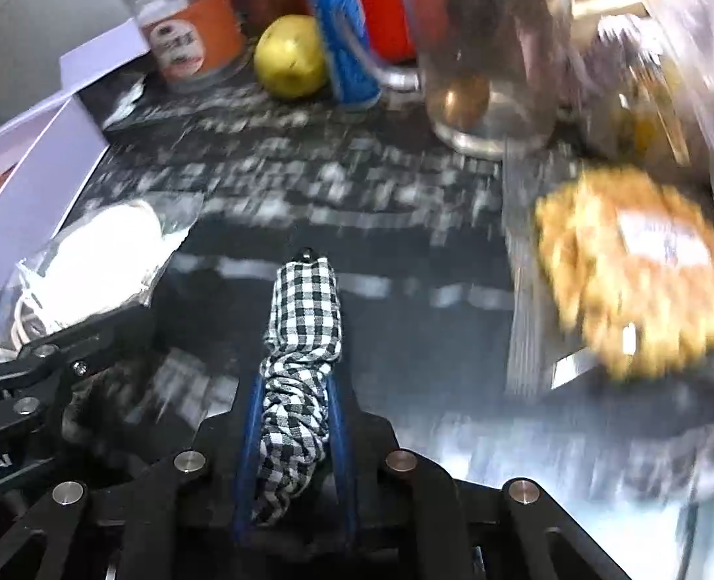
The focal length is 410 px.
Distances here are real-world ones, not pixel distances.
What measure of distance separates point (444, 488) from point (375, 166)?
0.165 m

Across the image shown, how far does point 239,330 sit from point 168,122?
0.694 ft

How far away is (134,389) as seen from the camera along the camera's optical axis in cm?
15.3

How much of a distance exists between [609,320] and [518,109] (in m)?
0.108

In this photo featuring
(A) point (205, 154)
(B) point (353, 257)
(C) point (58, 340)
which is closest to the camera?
(C) point (58, 340)

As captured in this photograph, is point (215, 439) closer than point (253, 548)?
Yes

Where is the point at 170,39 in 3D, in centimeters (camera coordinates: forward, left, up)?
(25.0, 14.0, 19.9)

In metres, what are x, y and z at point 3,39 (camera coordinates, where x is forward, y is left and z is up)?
(0.427, 0.640, 0.476)

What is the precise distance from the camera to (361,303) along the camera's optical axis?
0.160 m

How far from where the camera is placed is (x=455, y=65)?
6.31 inches

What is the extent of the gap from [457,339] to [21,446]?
0.141 metres

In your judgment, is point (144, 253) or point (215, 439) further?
point (144, 253)

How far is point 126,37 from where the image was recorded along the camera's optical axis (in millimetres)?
388

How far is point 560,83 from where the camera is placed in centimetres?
15.9

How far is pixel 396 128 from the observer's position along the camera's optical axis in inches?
8.55

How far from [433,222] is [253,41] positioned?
0.845ft

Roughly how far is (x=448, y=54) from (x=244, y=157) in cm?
13.3

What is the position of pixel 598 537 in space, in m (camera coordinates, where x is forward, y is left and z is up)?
(0.096, -0.081, -0.079)

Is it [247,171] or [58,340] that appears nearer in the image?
[58,340]

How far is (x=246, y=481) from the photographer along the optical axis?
0.241 feet

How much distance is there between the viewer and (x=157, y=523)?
0.054 m

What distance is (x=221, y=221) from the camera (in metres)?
0.199

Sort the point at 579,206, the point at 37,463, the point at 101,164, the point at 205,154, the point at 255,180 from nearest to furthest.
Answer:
the point at 37,463
the point at 579,206
the point at 255,180
the point at 205,154
the point at 101,164
